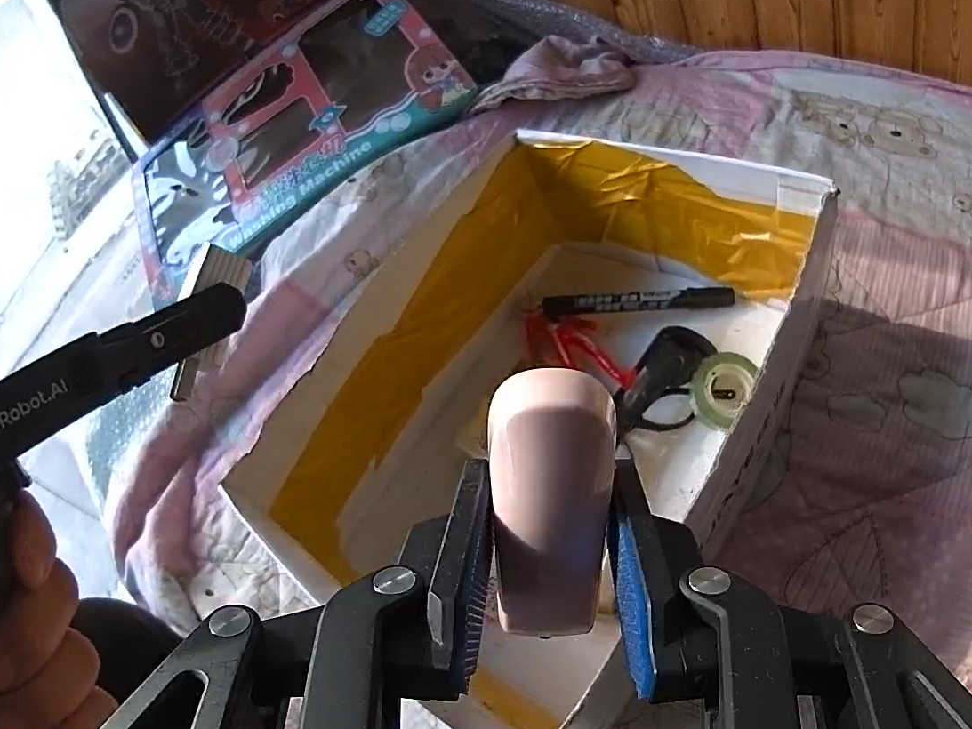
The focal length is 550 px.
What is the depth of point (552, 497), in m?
0.10
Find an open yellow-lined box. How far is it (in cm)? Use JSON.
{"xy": [808, 187], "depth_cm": 26.9}
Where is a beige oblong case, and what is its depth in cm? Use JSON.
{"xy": [548, 500], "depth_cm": 9.9}
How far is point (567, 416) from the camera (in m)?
0.10
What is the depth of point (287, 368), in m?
0.49
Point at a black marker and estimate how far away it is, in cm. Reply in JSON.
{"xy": [637, 301], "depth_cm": 37.8}
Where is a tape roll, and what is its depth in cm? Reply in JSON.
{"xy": [724, 380], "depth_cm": 33.1}
